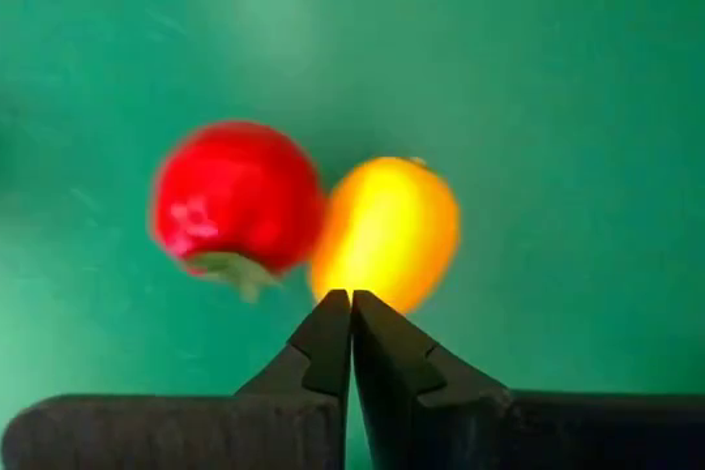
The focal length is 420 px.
red green-topped fruit (x, y): (236, 197)
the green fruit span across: Green fruit not found
pixel of the orange-yellow fruit: (388, 235)
